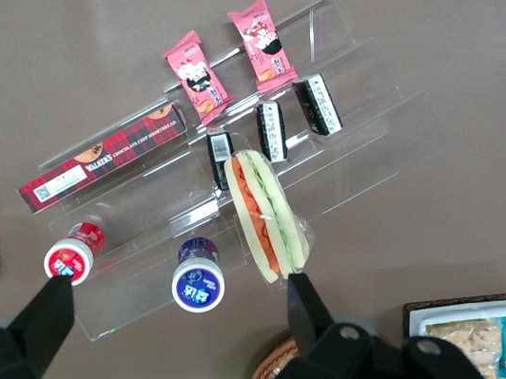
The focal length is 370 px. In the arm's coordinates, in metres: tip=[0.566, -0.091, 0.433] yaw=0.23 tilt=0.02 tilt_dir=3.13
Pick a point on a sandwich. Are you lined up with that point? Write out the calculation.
Sandwich: at (267, 213)
Spot straight below the gripper: (206, 151)
Error right in the image ≈ 0.068 m
Error up in the image ≈ -0.040 m
Image right, in the arm's axes = (cos(yaw), sin(yaw)) = (cos(0.23), sin(0.23)) = (0.974, 0.228)
Image up, in the arm's axes = (-sin(yaw), cos(yaw)) = (-0.228, 0.974)
Move = error right * image right + error up * image up = 0.068 * (0.974, 0.228) + (-0.040) * (-0.228, 0.974) = (0.075, -0.023) m
Target = tip + move = (0.566, -0.091) + (0.075, -0.023) = (0.641, -0.114) m
Distance to move = sqrt(0.075^2 + (-0.023)^2) = 0.078 m
Lined up (within 0.02 m)? 0.078 >= 0.02, so no
